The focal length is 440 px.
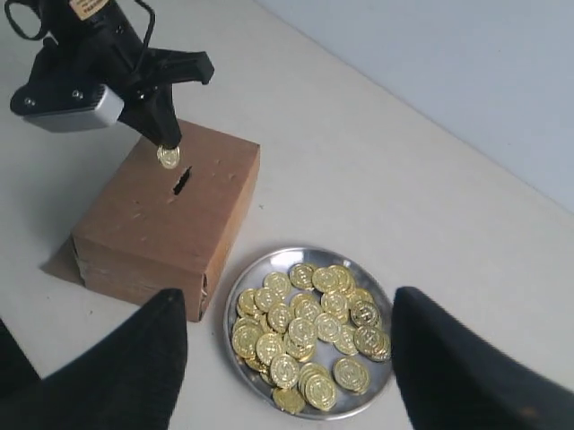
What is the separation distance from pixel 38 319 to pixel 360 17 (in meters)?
0.659

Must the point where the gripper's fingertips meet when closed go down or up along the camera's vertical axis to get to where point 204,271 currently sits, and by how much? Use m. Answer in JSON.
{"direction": "down", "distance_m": 0.038}

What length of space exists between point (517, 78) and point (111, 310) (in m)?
0.619

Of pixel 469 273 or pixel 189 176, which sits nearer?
pixel 189 176

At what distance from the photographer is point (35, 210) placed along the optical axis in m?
0.550

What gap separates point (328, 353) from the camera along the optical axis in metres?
0.494

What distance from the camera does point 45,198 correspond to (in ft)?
1.844

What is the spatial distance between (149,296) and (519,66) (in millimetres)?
579

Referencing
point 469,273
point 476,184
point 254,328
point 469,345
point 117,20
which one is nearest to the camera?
point 469,345

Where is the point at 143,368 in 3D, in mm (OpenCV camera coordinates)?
(-28, 34, 87)

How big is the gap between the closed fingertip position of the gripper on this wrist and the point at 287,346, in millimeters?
388

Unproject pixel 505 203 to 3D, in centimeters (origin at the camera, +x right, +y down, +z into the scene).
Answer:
(33.9, 1.1, 68.8)

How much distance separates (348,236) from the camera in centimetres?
60.3

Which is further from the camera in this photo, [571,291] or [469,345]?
[571,291]

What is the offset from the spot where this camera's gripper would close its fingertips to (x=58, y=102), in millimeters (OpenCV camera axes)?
(-176, -106, 223)

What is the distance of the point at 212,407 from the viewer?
0.443 metres

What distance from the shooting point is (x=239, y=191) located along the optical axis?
0.489 metres

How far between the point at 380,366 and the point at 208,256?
9.01 inches

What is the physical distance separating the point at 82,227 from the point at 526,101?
613 millimetres

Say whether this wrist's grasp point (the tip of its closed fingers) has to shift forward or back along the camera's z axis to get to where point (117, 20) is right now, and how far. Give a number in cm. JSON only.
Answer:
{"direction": "forward", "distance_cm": 23.6}

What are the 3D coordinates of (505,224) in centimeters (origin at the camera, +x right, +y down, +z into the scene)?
(32.6, 4.1, 66.1)

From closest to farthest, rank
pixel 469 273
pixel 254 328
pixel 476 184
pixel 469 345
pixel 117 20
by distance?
pixel 469 345, pixel 117 20, pixel 254 328, pixel 469 273, pixel 476 184

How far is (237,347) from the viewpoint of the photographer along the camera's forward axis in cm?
47.2

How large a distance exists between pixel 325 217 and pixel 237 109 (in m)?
0.245

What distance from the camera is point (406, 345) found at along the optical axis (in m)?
0.106

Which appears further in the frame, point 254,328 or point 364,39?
point 364,39

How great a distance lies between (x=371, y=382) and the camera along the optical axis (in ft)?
1.568
